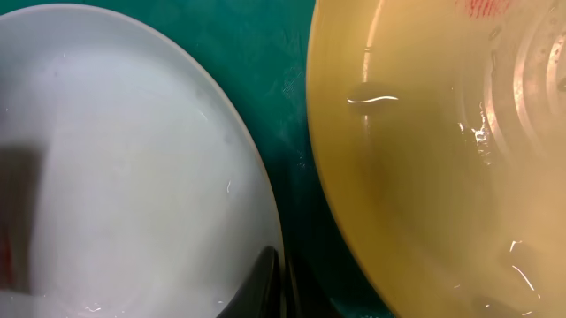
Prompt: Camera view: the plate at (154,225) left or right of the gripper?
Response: left

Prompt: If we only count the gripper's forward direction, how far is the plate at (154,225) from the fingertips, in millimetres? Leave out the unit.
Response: 17

